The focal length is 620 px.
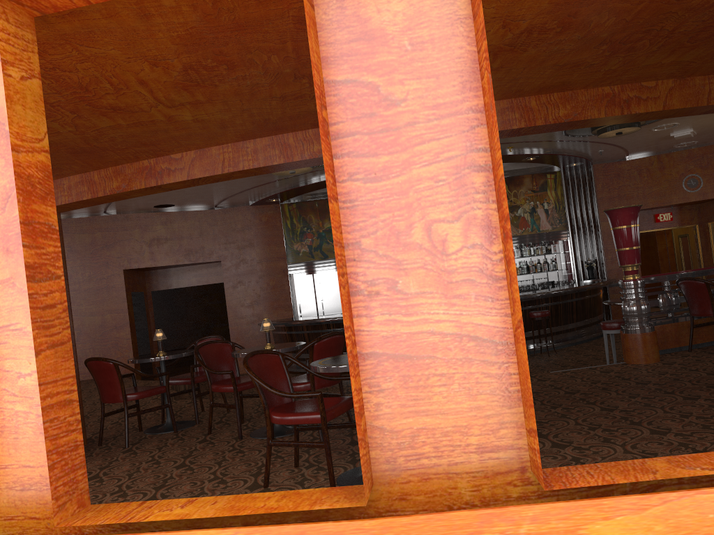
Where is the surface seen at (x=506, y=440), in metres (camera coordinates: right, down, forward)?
(0.39, 0.43, 1.63)

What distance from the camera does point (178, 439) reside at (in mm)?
5474

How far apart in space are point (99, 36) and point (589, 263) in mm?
12469

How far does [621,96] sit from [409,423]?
129 inches

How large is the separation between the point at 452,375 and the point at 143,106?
249 cm

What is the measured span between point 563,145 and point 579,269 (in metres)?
3.51

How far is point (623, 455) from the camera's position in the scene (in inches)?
139

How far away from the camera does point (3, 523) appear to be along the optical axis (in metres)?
1.85

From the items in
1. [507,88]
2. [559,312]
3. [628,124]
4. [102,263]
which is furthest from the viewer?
[102,263]

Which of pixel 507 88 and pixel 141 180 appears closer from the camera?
pixel 507 88

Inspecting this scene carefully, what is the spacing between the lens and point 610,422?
14.0ft

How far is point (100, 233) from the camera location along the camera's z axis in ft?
39.9

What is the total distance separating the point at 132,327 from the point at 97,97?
9.98 meters

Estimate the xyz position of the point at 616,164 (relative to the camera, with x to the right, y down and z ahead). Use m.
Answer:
(5.66, -2.45, 13.52)

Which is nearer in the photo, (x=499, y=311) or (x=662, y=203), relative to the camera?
(x=499, y=311)

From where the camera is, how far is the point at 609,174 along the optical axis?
532 inches

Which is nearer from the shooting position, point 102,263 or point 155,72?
point 155,72

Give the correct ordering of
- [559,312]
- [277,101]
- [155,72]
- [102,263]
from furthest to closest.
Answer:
[102,263] > [559,312] > [277,101] > [155,72]

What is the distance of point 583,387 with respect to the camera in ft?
18.1

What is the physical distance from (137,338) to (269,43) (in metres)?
22.7

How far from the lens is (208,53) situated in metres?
2.72

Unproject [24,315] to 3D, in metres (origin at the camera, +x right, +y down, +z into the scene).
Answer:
(-0.98, 0.12, 1.83)

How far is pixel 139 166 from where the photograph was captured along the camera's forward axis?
451 centimetres
